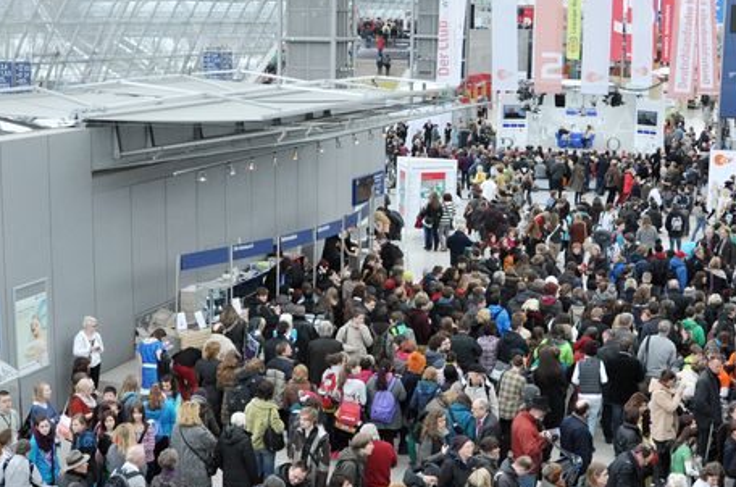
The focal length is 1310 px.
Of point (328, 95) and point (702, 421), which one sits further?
point (328, 95)

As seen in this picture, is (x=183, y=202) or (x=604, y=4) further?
(x=604, y=4)

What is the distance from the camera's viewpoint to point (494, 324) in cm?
1539

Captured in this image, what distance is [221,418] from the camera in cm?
1324

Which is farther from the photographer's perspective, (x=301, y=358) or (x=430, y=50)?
(x=430, y=50)

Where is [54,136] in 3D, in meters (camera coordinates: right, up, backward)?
(-3.77, 1.29, -15.90)

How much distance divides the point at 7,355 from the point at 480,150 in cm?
2518

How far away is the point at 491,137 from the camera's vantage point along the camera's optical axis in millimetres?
44339

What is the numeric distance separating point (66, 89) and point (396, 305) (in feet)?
25.7

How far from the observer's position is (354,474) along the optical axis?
409 inches

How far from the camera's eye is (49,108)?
17.7 meters

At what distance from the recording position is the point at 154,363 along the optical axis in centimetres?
1560

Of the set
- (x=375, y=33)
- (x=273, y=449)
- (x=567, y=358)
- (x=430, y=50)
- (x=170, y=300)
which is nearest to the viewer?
(x=273, y=449)

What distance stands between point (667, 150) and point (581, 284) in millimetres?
22030

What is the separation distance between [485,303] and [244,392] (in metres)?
5.35

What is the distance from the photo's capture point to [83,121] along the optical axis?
16.5 m

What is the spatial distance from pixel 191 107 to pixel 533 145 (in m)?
24.0

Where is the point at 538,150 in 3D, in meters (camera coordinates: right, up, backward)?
(4.99, 2.72, -38.33)

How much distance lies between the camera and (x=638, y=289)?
17.7 m

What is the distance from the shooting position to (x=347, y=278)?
64.2 feet

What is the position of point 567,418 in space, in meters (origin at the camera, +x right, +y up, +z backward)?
(1.81, -1.59, -11.83)

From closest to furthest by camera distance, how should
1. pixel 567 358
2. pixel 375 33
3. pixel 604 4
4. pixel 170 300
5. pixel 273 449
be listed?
pixel 273 449 → pixel 567 358 → pixel 170 300 → pixel 604 4 → pixel 375 33

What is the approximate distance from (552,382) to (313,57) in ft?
61.1
